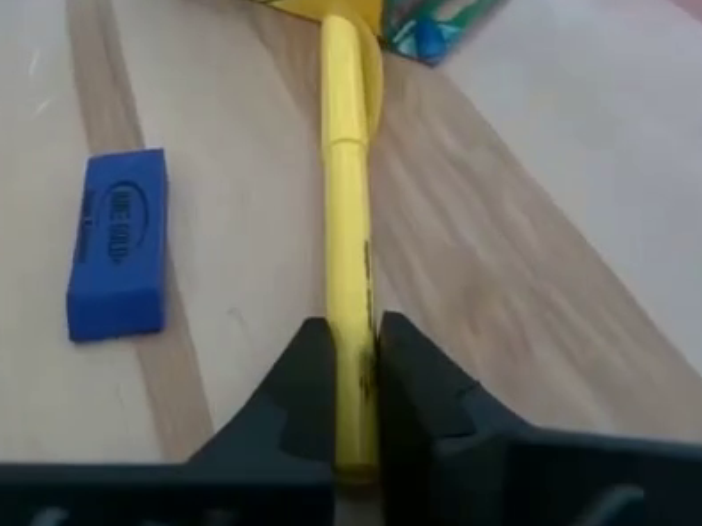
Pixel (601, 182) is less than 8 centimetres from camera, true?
nope

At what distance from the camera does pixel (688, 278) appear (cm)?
9.1 centimetres

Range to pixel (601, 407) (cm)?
8.0 centimetres

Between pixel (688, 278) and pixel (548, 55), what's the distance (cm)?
5.1 centimetres

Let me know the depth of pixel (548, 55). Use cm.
11.6 centimetres

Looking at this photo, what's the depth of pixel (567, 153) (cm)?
10.3 centimetres

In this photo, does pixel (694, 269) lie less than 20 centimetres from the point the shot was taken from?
yep

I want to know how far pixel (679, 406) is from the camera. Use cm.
8.1 centimetres

